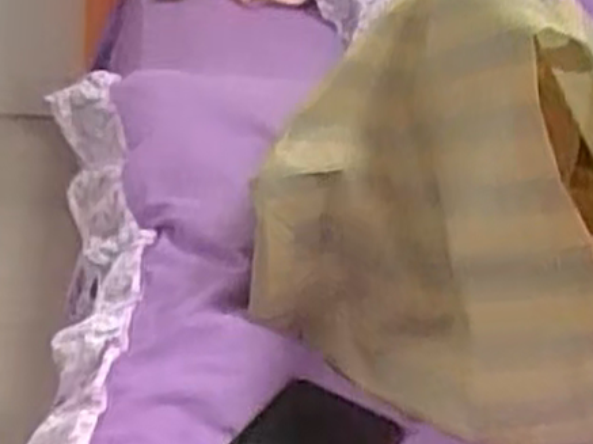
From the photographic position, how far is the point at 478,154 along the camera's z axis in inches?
22.09

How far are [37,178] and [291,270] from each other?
1152 mm

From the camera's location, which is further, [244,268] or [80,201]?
[80,201]

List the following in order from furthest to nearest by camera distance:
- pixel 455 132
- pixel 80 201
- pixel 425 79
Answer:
pixel 80 201 > pixel 425 79 > pixel 455 132

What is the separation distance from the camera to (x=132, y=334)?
67.4cm

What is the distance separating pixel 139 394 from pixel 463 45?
0.288 m

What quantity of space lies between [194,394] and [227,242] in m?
0.128

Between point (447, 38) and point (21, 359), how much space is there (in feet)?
2.978

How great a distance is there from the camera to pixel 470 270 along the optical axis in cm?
59.5

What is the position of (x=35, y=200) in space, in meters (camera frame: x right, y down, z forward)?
(-0.441, -0.036, 1.725)

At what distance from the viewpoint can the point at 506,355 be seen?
590 millimetres

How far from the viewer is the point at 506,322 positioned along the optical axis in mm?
580

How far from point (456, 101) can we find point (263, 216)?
0.143 m

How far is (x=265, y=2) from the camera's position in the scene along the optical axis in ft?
4.594

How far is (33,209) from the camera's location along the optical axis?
67.46 inches

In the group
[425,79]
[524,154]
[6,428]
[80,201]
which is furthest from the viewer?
[6,428]

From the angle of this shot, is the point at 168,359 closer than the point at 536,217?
No

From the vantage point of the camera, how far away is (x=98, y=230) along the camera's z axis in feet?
2.618

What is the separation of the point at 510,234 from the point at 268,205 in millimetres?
163

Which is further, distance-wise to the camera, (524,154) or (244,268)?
(244,268)

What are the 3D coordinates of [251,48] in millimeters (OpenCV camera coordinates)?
(-65, -252, 1486)

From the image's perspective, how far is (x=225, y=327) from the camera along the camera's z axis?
0.671 m

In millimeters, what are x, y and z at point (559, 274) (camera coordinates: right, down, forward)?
(134, 27, 540)
